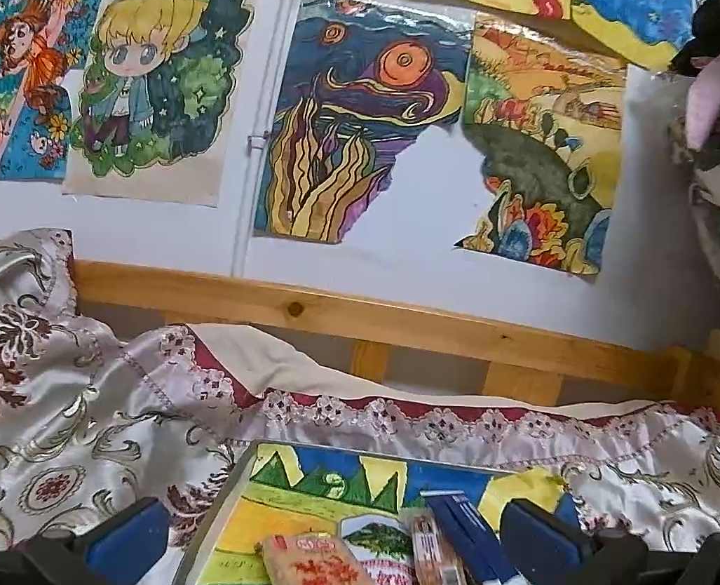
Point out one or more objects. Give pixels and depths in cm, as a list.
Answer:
- wooden bed rail (401,325): 69.4 cm
- long bar packet (439,574): 36.8 cm
- flat tray (206,543): 40.8 cm
- green-and-white packet (381,553): 41.4 cm
- blue box (478,546): 38.4 cm
- orange cracker packet (317,574): 35.6 cm

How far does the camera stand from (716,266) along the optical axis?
0.651 meters

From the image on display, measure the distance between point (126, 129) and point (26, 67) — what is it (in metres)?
0.245

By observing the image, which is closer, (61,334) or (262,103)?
(61,334)

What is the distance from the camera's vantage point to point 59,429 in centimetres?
45.0

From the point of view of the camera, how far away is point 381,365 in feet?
2.287

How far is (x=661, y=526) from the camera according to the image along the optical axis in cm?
44.6

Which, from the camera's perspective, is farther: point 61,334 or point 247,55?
point 247,55

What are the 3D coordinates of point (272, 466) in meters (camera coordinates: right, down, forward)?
(-0.099, 0.194, 0.556)

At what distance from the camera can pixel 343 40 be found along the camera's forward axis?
70.2cm

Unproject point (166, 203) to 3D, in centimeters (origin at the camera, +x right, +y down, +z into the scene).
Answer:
(-28.0, -13.8, 72.1)

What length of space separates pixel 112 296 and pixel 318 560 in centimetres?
47.3

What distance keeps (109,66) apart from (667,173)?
2.942 feet

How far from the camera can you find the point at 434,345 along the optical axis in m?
0.698

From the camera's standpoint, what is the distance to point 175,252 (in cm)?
73.2

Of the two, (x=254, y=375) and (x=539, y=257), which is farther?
(x=539, y=257)

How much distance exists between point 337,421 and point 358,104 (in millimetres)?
440

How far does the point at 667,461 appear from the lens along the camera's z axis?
0.548 m
